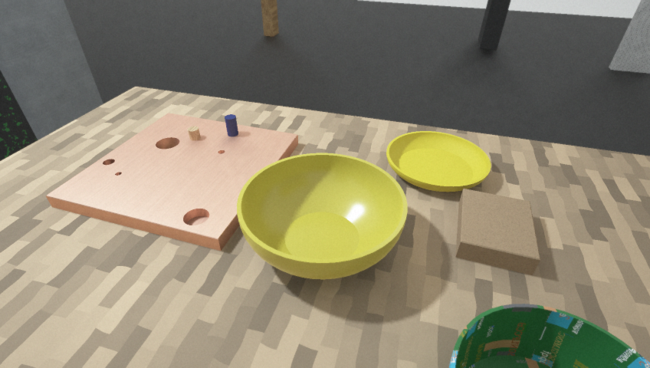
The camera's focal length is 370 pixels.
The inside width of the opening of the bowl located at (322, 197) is 12.6 cm.
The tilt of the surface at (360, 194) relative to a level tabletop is 47°.
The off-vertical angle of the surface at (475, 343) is 10°.
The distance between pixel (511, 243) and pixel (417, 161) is 14.8 cm.
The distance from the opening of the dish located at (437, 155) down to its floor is 1.5 cm.
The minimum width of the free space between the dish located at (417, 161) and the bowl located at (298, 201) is 4.6 cm.
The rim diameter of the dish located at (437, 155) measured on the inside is 10.3 cm.
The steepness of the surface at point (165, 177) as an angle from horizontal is 0°.
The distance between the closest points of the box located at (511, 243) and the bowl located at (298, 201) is 4.8 cm.
